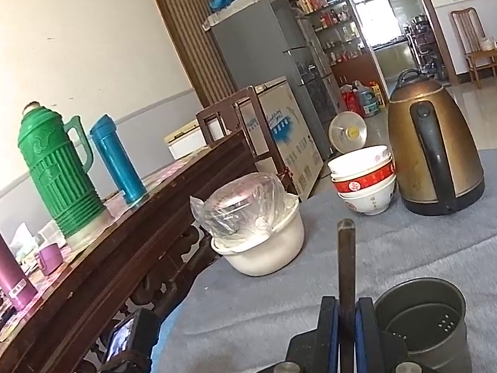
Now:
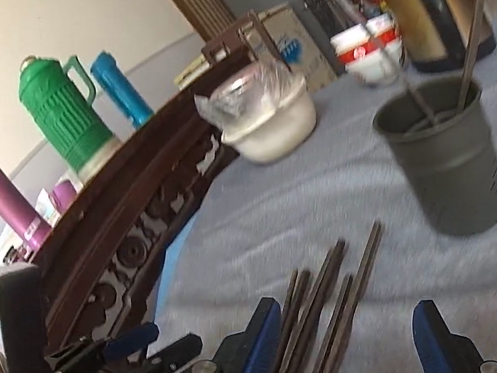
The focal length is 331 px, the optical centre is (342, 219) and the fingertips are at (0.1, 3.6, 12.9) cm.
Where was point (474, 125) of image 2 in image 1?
[454, 341]
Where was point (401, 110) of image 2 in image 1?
[391, 302]
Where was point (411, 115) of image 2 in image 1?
[399, 306]
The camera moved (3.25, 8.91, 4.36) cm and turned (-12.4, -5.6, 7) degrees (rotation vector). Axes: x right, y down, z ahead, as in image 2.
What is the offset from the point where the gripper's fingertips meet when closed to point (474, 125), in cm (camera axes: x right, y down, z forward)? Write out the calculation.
Match in image 1: (454, 341)
Lens distortion: too large to triangulate
Depth ~ 18.7 cm
Right of the camera ~ 8.2 cm
Down from the camera ~ -5.8 cm
From the fingertips = (right, down, depth) - fingertips = (8.2, -5.8, 18.7) - (0.1, 3.6, 12.9) = (8.1, -9.4, 5.8) cm
If I closed now, would that point be between the fingertips? no
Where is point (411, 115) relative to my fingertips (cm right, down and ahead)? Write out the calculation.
Match in image 1: (399, 306)
Lens distortion: too large to triangulate
Depth ~ 24.9 cm
Right of the camera ~ 5.5 cm
Down from the camera ~ -8.3 cm
From the fingertips = (right, down, depth) - fingertips = (5.5, -8.3, 24.9) - (0.1, 3.6, 12.9) = (5.4, -11.9, 12.0) cm
If I closed now, would that point be between the fingertips? no
